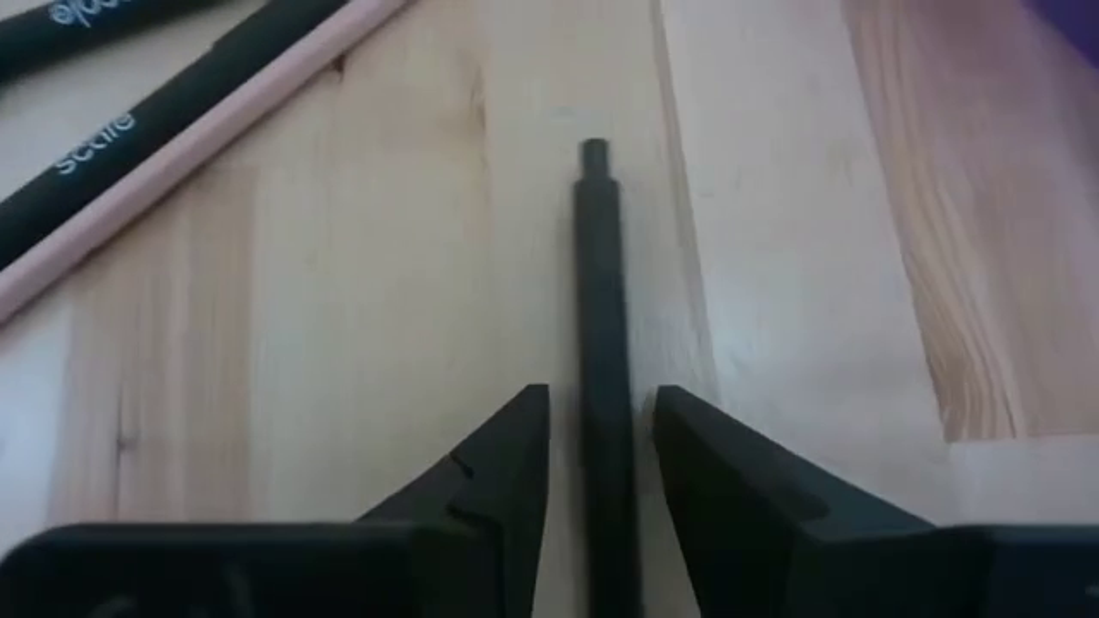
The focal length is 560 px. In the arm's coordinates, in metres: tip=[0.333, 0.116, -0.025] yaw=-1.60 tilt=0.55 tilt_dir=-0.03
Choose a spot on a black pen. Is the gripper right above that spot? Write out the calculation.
Black pen: at (600, 327)
Spot straight below the gripper: (605, 408)
Gap right in the image: about -0.002 m
Gap up in the image: about 0.014 m
Image right, in the arm's axes = (cos(yaw), sin(yaw)) = (cos(-1.60), sin(-1.60)) = (-0.029, -1.000)
Image up, in the arm's axes = (-sin(yaw), cos(yaw)) = (1.000, -0.029)
Move = gap right * image right + gap up * image up = -0.002 * (-0.029, -1.000) + 0.014 * (1.000, -0.029) = (0.014, 0.002) m
Target = tip + move = (0.333, 0.116) + (0.014, 0.002) = (0.347, 0.118) m
Distance to move = sqrt(0.014^2 + 0.002^2) = 0.014 m
Lined up (within 0.02 m)? 0.014 < 0.02, so yes
